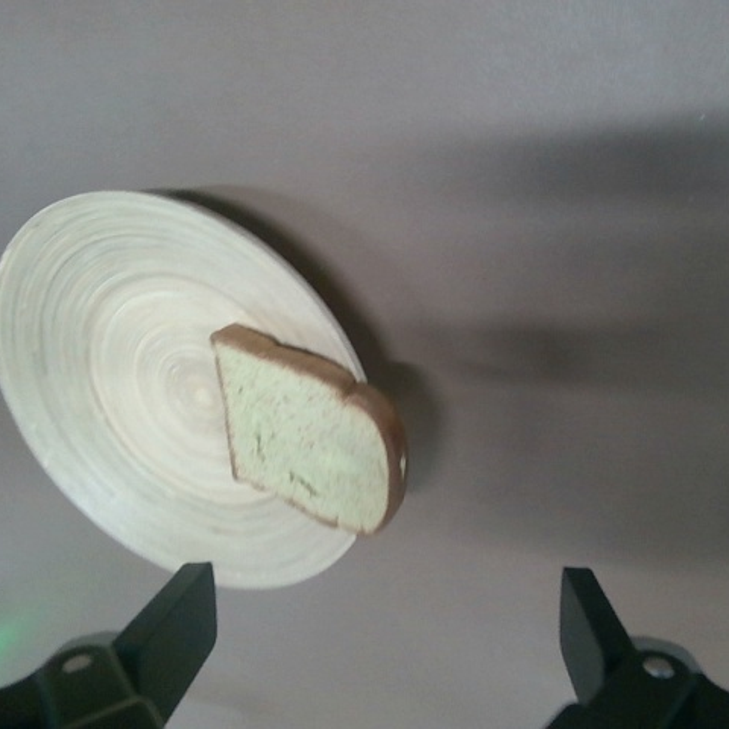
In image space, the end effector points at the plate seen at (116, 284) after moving up.
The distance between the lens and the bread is 0.36 meters.
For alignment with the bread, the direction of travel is left.
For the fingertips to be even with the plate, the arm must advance 0.25 meters.
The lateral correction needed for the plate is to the left.
